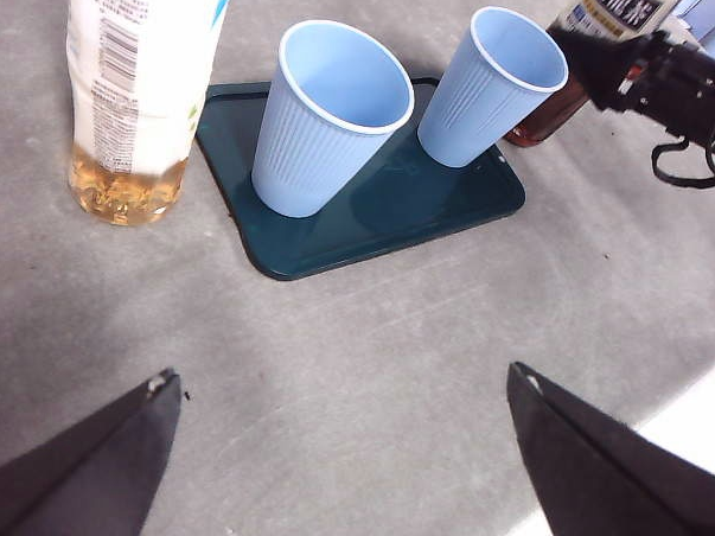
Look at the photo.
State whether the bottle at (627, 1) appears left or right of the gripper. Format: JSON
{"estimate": "right"}
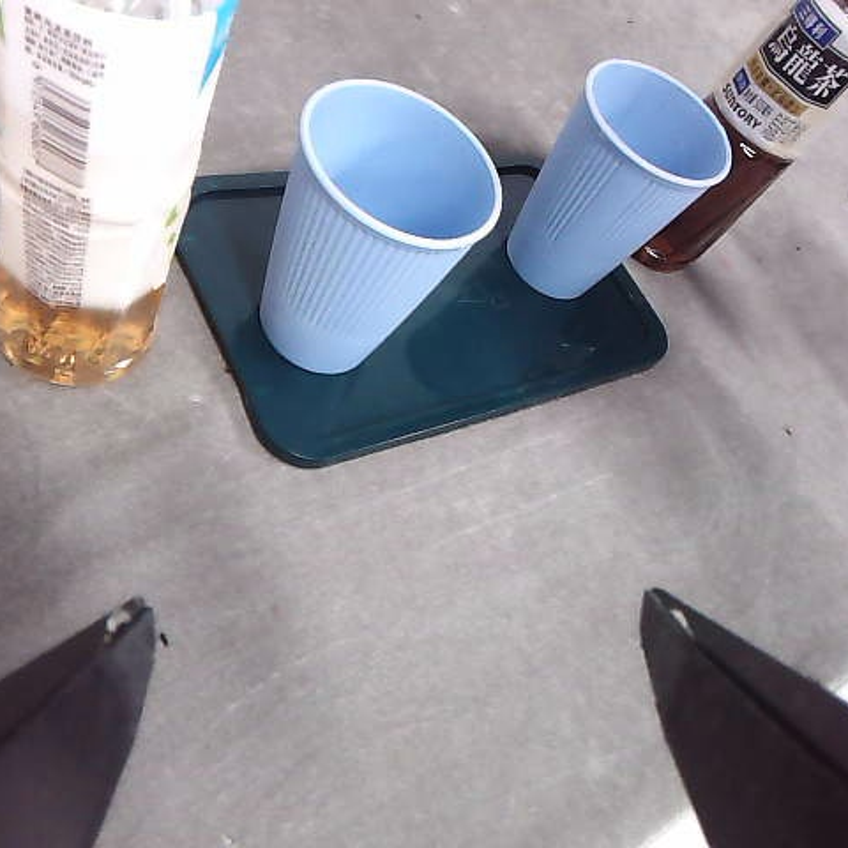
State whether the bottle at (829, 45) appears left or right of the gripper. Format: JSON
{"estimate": "right"}
